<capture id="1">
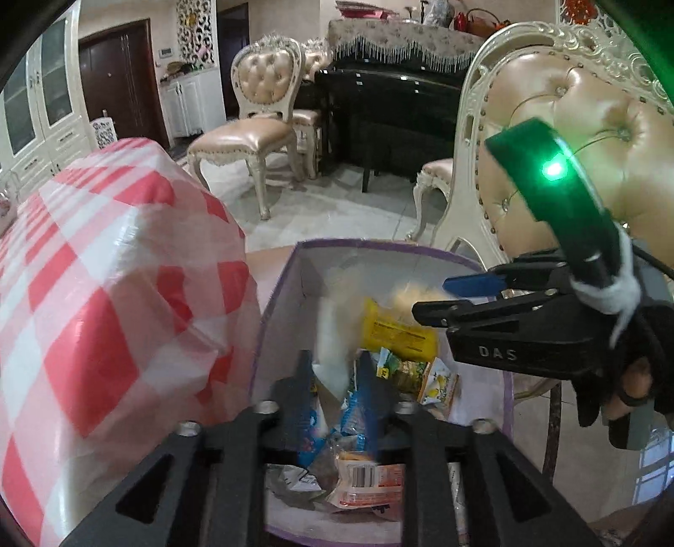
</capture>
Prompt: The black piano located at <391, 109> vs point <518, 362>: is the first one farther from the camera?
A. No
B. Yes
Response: B. Yes

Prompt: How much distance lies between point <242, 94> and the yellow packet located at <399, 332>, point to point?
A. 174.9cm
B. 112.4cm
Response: A. 174.9cm

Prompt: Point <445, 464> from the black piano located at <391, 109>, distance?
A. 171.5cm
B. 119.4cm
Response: A. 171.5cm

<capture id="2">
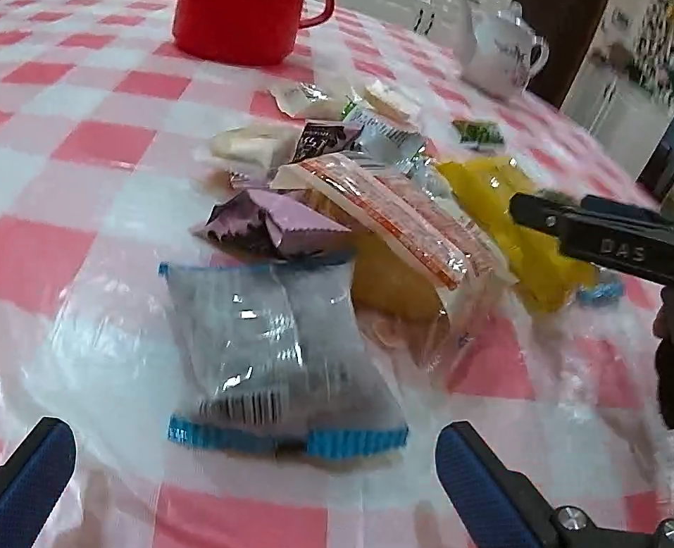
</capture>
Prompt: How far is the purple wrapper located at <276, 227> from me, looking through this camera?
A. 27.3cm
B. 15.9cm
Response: B. 15.9cm

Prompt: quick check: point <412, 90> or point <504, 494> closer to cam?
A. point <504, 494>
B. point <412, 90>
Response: A. point <504, 494>

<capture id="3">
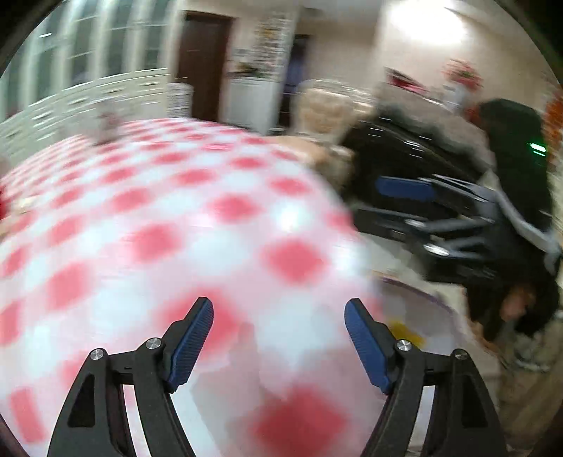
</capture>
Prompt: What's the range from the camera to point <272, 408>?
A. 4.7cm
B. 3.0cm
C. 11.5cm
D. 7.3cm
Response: C. 11.5cm

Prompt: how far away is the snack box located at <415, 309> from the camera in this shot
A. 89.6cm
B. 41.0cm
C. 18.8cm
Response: B. 41.0cm

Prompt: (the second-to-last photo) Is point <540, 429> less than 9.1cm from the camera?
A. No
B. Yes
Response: A. No

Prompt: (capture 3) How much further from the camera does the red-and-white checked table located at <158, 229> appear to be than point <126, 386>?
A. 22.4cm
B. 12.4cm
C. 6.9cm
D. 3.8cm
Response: B. 12.4cm

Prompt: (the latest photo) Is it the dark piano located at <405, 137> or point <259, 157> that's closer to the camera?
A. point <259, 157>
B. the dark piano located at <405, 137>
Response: A. point <259, 157>

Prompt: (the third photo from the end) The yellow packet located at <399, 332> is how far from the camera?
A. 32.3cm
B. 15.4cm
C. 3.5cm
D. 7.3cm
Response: A. 32.3cm

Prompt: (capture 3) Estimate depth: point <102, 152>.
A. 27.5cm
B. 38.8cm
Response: B. 38.8cm

